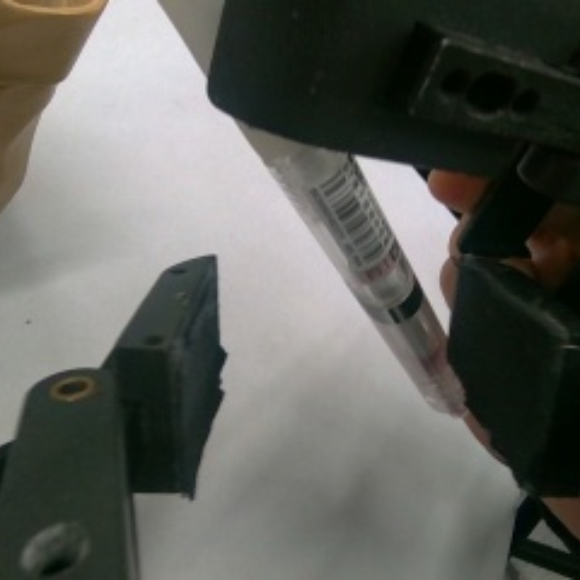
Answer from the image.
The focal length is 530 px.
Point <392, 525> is 0cm above the table.
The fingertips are 7cm off the table.
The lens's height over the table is 13cm.
